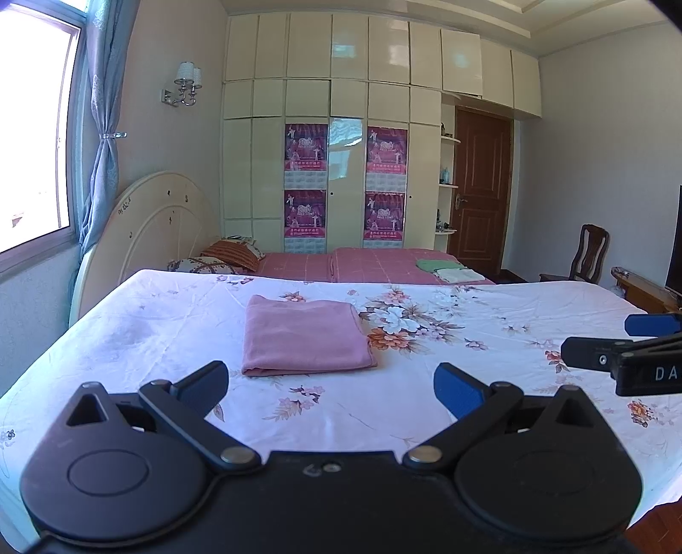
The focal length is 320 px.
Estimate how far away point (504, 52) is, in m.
2.275
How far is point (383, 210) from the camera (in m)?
2.847
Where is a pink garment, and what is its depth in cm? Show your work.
Pixel: (305, 336)
Opposite edges: (244, 335), (367, 335)
Size in pixels = 367 - 244 = 123 px
Real size ~ 23.2 cm
Distance = focal length * real size / size in pixels = 320 * 23.2 / 123 = 60.4 cm
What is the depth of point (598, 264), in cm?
199.7
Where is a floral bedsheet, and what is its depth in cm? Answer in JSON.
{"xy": [490, 324], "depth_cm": 71.8}
